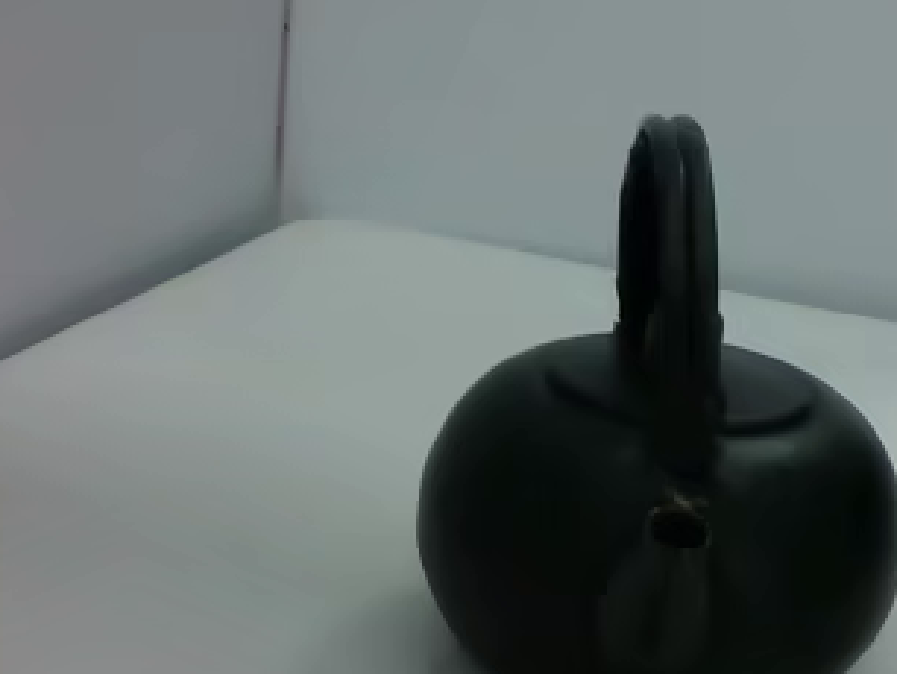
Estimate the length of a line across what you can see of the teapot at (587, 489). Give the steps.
True span ~ 11.3 cm
Edges: (429, 581), (797, 369)
Span in the image = sqrt((797 - 429)**2 + (581 - 369)**2) = 425 px
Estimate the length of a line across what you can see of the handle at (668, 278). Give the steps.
True span ~ 8.2 cm
Edges: (668, 121), (668, 461)
Span in the image = 461 - 121 = 340 px
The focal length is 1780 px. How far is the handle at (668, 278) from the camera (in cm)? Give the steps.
Distance = focal length * true span / span in the image = 1780 * 8.2 / 340 = 42.9 cm
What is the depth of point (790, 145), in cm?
85.9
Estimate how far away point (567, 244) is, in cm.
90.7
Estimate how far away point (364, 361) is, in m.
0.73
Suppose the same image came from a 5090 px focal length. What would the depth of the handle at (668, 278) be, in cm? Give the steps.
Distance = focal length * true span / span in the image = 5090 * 8.2 / 340 = 122.8 cm
